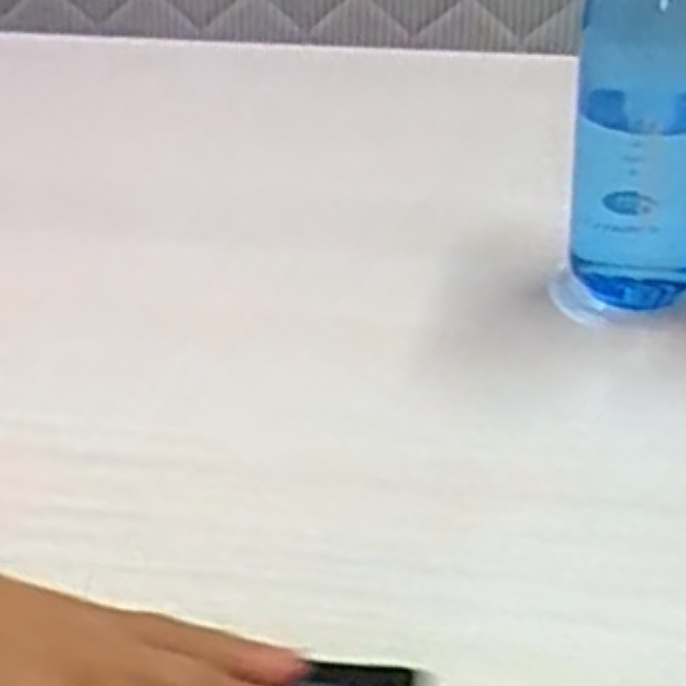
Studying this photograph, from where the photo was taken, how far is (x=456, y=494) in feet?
1.51

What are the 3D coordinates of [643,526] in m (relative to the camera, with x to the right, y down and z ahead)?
(0.112, 0.068, 0.437)

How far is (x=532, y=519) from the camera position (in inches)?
17.49

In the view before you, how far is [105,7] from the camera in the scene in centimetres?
179.1

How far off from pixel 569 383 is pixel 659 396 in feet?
0.14

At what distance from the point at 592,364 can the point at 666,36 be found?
0.15 meters

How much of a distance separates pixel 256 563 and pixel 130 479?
0.07m

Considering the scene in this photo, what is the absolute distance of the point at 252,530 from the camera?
0.45m

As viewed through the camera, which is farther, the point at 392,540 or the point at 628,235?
the point at 628,235

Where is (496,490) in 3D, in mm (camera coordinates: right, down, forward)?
(60, 58, 462)

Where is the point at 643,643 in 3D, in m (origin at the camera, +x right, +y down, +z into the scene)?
(0.100, 0.100, 0.391)

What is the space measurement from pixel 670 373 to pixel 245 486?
0.20m

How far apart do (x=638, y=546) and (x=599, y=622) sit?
0.04m

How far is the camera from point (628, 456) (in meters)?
0.47

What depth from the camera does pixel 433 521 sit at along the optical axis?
44.7 centimetres

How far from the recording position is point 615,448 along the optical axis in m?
0.48

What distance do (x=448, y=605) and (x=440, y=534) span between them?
37 millimetres

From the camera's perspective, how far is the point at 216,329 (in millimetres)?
586

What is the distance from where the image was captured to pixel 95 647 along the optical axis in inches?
14.05
